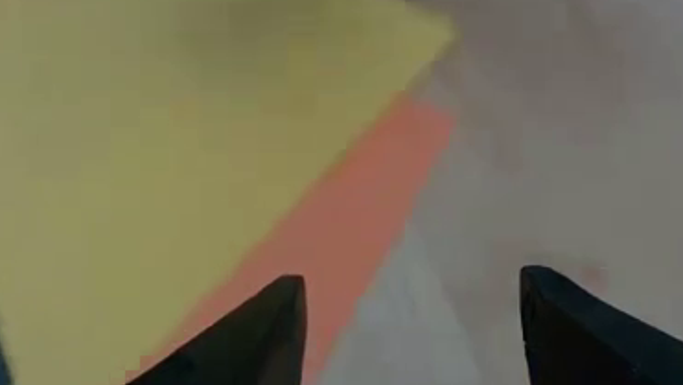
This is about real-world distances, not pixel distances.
What distance separates the spot at column 91, row 113 from the spot at column 282, row 2?
=> About 3.6 inches.
Estimate the true distance between the spot at column 558, row 164 and the spot at column 345, row 190.
=> About 2.7 inches.
Checking: how far is the spot at column 558, row 164 from my camera right now?
=> About 7.2 inches.
What's the 3D distance the spot at column 63, row 233 to the spot at column 509, row 205?
=> About 6.3 inches.
Verify: the spot at column 63, row 233 has smaller depth from the camera than the spot at column 536, row 126. (yes/no)
=> No.
The spot at column 509, row 205 closer than 5 inches to the lens? (yes/no)
=> No.
